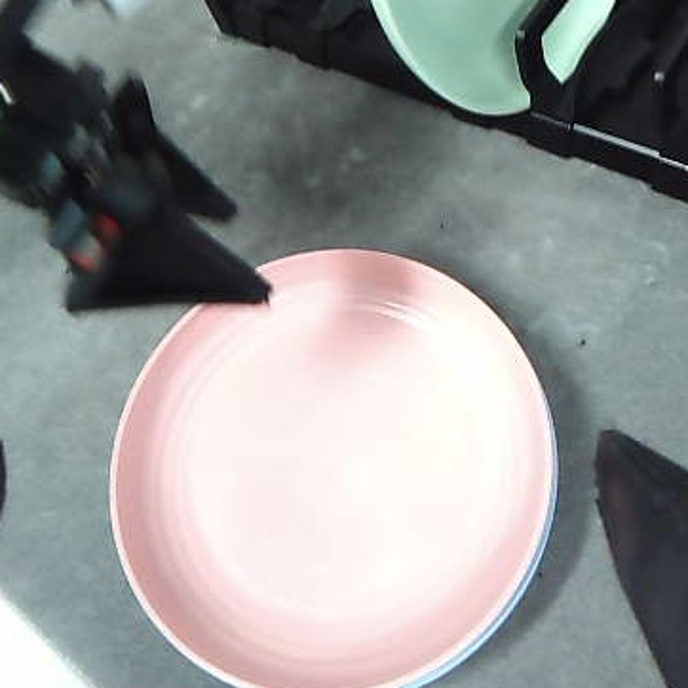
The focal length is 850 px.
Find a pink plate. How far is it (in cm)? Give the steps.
Location: (333, 457)
Edges: (139, 600), (529, 364)
Apparent size = sqrt((529 - 139)^2 + (600 - 364)^2) = 456 px
Physical size ≈ 19.9 cm
Depth = focal length * physical size / apparent size = 850 * 19.9 / 456 = 37.1 cm
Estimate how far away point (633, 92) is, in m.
0.446
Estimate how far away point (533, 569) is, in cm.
33.7
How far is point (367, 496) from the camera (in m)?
0.388
